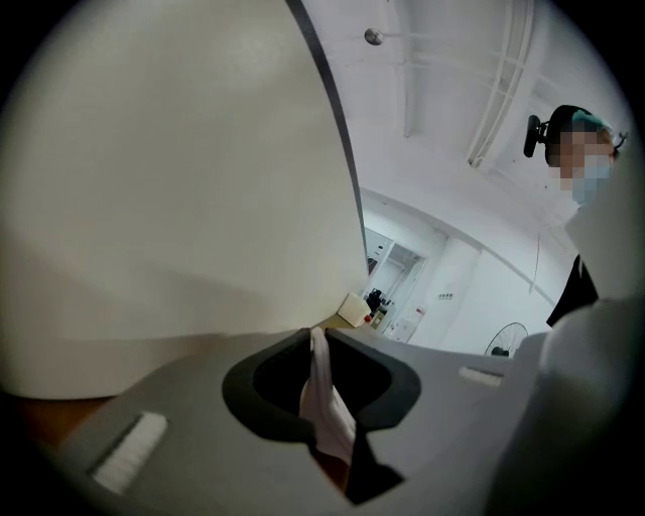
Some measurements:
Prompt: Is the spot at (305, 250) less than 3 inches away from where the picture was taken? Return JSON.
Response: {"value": false}

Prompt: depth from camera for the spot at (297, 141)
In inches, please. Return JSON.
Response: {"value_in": 3.3}

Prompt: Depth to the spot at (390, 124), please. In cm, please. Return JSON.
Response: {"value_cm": 218.1}

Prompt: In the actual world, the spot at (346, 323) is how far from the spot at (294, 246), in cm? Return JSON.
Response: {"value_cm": 55.3}

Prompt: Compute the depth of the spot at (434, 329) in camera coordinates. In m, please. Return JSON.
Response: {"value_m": 1.682}

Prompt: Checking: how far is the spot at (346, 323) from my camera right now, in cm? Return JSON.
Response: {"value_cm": 59.5}

